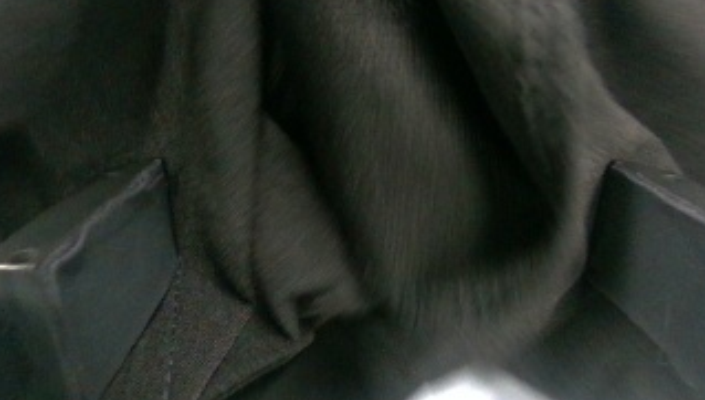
[request] Give the depth of the flat dark strap seen at 160,379 relative to the camera. [inches] Roughly is fine. Digits only.
[reply] 4
[request] Given 2 inches, is the point at 577,396 nearer the camera than that? (yes/no)
[reply] no
[request] So how far away from us is the point at 7,127 in this picture (inches)? Roughly is fine. Digits only.
[reply] 4
[request] the camera and the point at 597,394 less than 6 inches apart? (yes/no)
[reply] yes
[request] Camera distance of the point at 171,206 (inches)? Roughly is fine. Digits only.
[reply] 4
[request] The point at 533,219 is less than 6.1 inches from camera, true? (yes/no)
[reply] yes
[request] How far is the flat dark strap seen at 160,379 away from the point at 653,38 (inches)? Roughly is fine. Digits only.
[reply] 5
[request] Next, the distance between the point at 89,144 and the point at 597,394. [inches] Roughly is fine. Digits only.
[reply] 6
